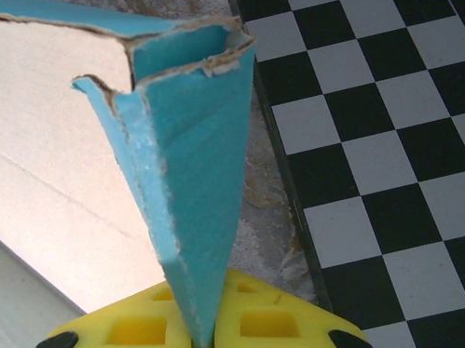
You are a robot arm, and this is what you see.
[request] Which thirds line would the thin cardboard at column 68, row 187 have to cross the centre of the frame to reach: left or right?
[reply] right
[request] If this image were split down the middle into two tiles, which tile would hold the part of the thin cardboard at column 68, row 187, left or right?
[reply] left
